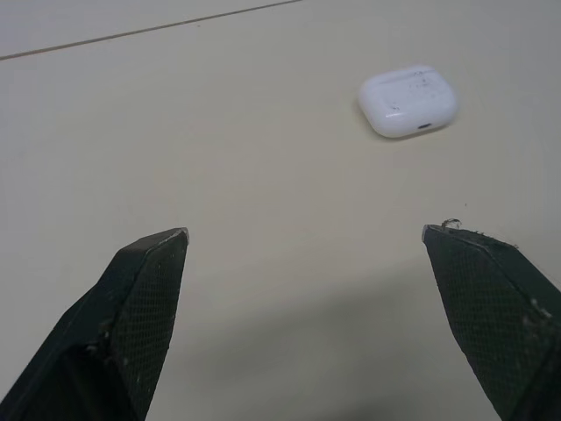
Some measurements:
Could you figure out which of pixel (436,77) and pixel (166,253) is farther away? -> Pixel (436,77)
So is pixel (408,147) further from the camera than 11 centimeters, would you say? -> Yes
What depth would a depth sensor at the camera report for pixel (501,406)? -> ~6.6 centimeters
